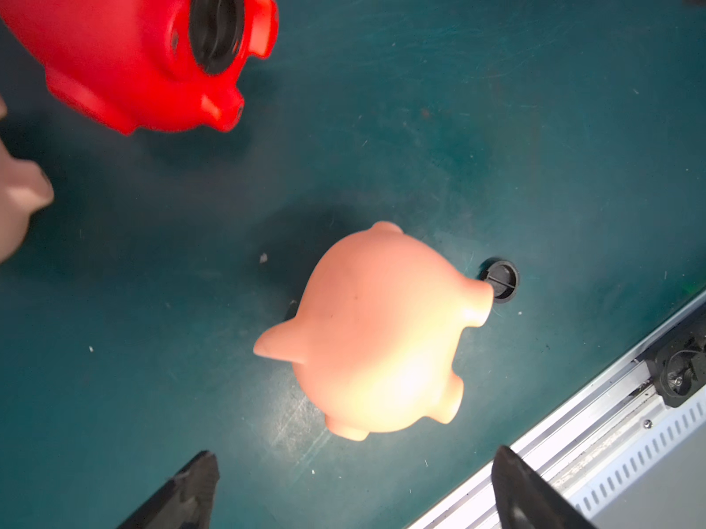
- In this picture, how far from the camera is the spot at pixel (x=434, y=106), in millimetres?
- 241 millimetres
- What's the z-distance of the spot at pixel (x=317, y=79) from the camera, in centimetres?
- 22.2 centimetres
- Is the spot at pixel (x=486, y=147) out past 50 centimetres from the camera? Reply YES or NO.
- NO
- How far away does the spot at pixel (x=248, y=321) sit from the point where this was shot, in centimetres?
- 22.6 centimetres
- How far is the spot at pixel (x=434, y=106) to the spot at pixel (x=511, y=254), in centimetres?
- 13.7 centimetres
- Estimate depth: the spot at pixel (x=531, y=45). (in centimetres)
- 25.3 centimetres
